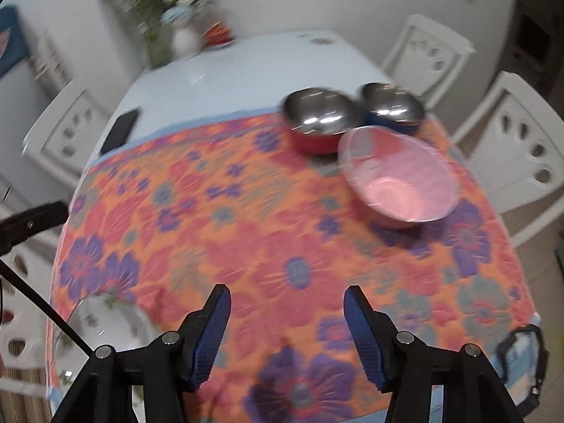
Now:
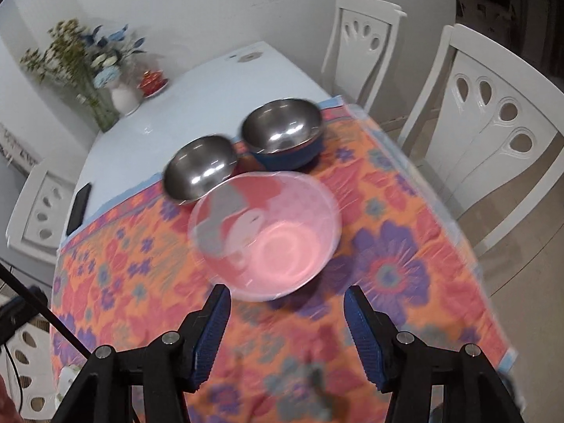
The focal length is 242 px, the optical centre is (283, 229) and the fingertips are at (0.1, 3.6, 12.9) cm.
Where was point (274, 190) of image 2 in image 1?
[395, 148]
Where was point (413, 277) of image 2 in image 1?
[480, 242]
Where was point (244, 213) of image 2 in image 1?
[369, 159]
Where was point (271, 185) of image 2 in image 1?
[393, 144]
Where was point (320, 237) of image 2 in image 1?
[424, 196]
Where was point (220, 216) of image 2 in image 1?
[357, 153]
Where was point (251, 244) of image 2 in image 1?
[368, 187]
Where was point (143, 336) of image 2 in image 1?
[225, 265]
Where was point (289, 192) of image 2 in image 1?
[406, 154]
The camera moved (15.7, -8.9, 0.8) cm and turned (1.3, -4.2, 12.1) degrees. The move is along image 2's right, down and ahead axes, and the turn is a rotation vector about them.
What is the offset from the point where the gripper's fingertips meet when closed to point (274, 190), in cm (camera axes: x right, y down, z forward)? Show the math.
Same point in image 1: (395, 148)
Lens distortion: too large to triangulate
Depth: about 27.1 cm
Right of the camera = (x - centre x) * depth / focal length = (274 - 283) * 27.1 / 242 = -1.0 cm
Down from the camera = (y - centre y) * depth / focal length = (190 - 229) * 27.1 / 242 = -4.4 cm
Offset = (right, down, depth) - fingertips = (-1.0, -4.4, 27.1) - (0.1, 3.6, 12.9) = (-1.1, -8.0, 14.2) cm
Would closing now pinch that exact spot? no
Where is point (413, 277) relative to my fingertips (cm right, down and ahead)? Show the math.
Same point in image 1: (480, 242)
Lens distortion: too large to triangulate
Depth: about 22.9 cm
Right of the camera: about 13.8 cm
Down from the camera: about 5.1 cm
Offset = (right, down, depth) - fingertips = (13.8, 5.1, 22.9) - (0.1, 3.6, 12.9) = (13.7, 1.5, 10.0) cm
Would closing now pinch that exact spot? no
